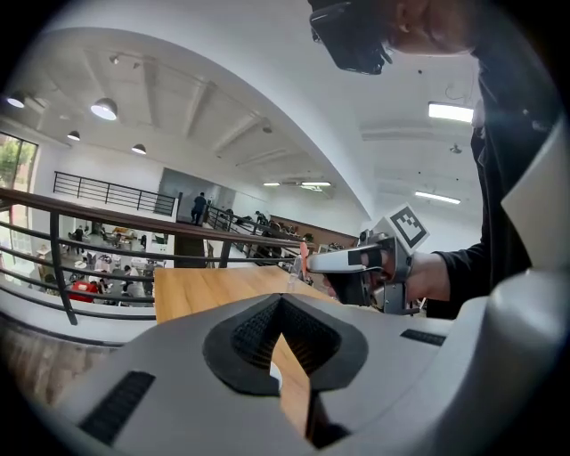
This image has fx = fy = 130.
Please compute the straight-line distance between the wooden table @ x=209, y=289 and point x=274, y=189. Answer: 654 cm.
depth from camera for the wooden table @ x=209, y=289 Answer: 60 cm.
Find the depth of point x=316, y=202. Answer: 538 cm.
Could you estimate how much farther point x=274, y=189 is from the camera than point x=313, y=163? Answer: 275 cm.
